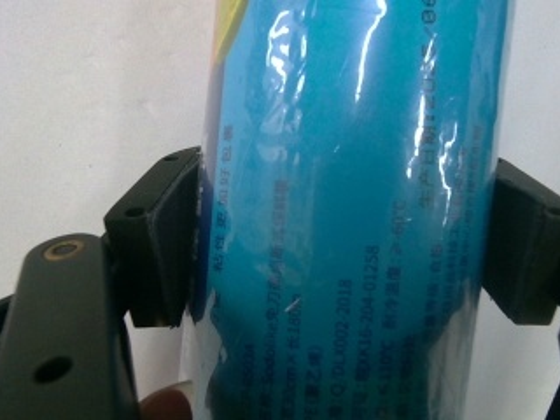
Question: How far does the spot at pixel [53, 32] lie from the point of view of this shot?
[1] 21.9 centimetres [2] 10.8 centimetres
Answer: 2

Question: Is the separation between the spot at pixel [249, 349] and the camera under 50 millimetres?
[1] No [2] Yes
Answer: 1

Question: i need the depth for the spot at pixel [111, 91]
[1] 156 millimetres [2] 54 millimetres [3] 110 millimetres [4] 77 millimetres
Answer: 3

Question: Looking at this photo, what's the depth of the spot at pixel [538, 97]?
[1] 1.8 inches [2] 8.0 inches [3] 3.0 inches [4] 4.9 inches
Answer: 4

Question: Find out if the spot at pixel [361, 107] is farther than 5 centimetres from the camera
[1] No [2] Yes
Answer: 2

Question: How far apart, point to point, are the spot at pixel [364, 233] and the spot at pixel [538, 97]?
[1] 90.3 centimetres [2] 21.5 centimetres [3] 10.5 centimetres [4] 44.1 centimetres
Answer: 3

